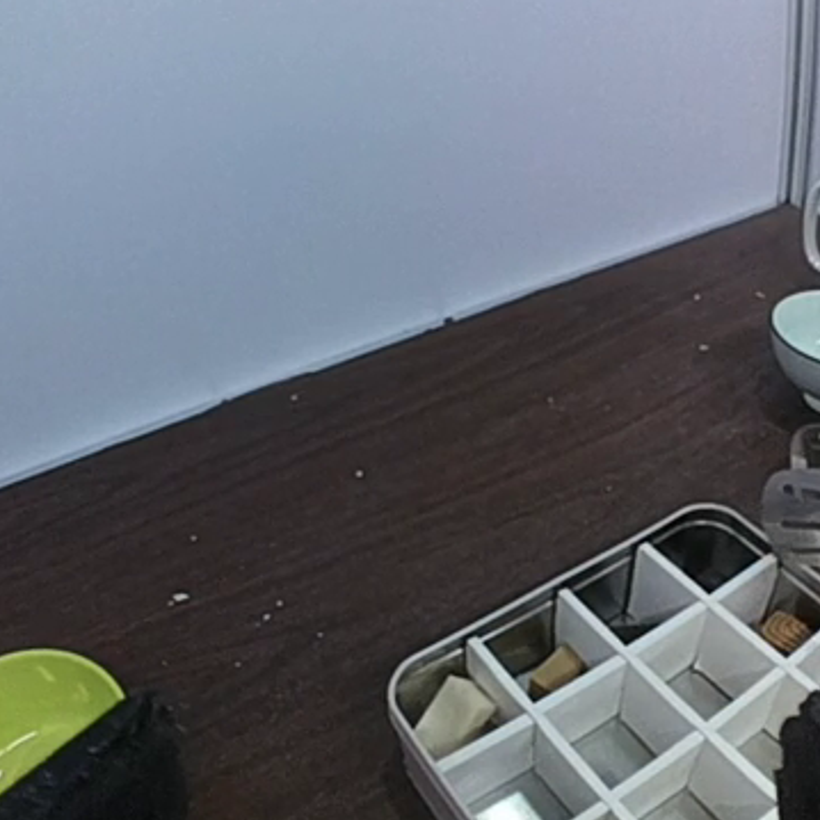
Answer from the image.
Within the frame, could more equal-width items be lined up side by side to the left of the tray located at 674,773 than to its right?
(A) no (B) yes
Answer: B
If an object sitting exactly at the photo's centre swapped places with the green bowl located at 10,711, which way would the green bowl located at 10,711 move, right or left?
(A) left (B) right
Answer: B
